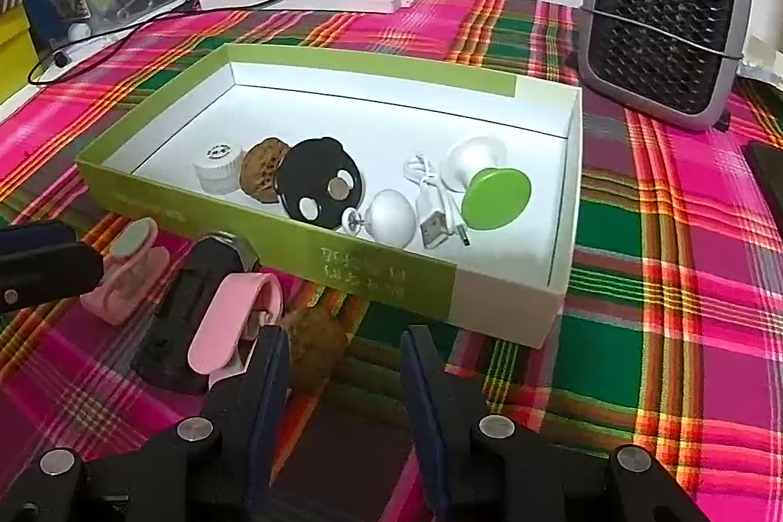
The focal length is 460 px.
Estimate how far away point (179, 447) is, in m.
0.07
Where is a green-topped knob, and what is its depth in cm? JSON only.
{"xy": [493, 186], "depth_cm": 18.3}
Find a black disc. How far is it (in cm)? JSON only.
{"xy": [320, 178], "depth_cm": 20.1}
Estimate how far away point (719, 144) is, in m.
0.24
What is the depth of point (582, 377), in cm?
14.4
